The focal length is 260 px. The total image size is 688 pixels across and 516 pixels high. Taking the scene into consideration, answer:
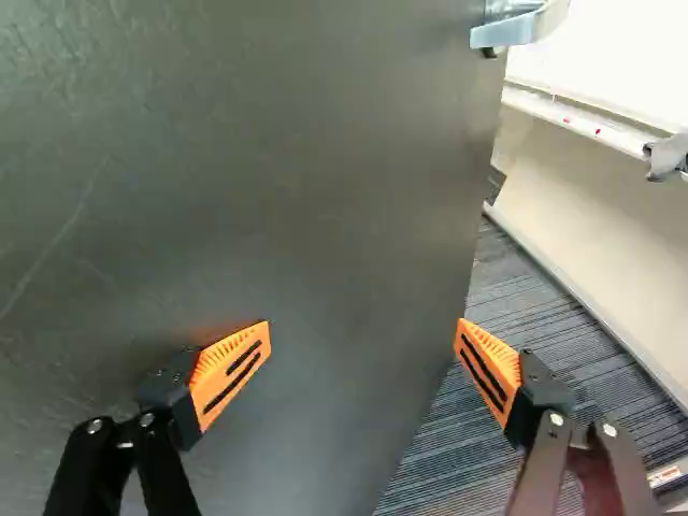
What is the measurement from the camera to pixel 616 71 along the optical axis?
23.59 inches

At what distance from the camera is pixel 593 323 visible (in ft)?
3.229

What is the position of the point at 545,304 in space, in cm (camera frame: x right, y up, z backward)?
(81.0, -15.0, -106.9)

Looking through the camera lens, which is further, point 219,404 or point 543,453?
point 219,404

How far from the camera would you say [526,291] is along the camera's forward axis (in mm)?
1130

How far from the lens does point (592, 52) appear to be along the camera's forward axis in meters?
0.639

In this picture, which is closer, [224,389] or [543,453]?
[543,453]

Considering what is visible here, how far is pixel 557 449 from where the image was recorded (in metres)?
0.091

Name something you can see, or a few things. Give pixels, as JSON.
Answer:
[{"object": "handle", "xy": [516, 24]}]

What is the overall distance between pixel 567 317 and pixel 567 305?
6.1 centimetres

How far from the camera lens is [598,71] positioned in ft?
2.110

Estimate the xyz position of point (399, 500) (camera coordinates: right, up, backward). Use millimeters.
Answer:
(136, -690, -747)

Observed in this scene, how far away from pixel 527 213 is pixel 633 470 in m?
1.429

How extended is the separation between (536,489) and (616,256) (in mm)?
1177

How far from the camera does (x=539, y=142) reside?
43.68 inches

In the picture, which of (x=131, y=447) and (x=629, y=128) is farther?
(x=629, y=128)

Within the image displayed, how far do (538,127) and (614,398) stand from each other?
42.87 inches

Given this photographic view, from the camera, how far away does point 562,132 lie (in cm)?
98.2
